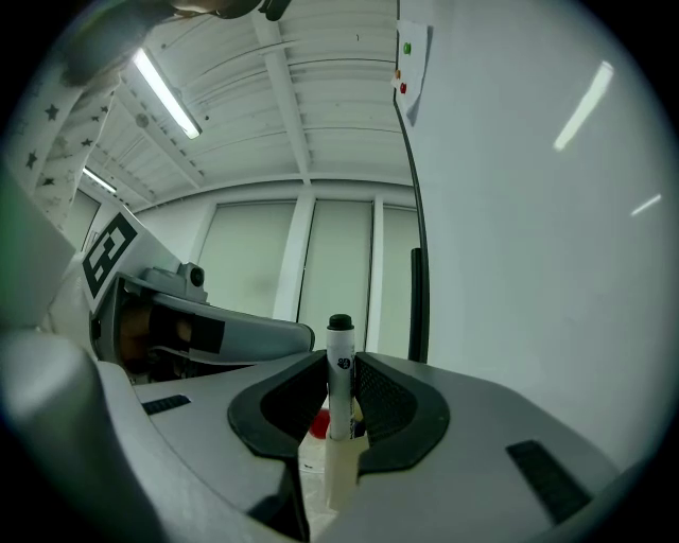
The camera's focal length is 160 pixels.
Is the camera more than 1.6 m away from the surface at <326, 224>?
a) Yes
b) No
-> a
Based on this photo, what's the distance between the surface at <273, 203> and the surface at <250, 239>?
a) 0.29 m
b) 0.61 m
c) 0.13 m
-> b
Can you tell how far the surface at <480, 234> is from the camera?
a) 0.11 m
b) 0.17 m
-> a
In this picture, how far from the camera is the surface at <250, 239>?
a) 2.00 m
b) 1.16 m
c) 3.46 m
d) 5.97 m
-> a
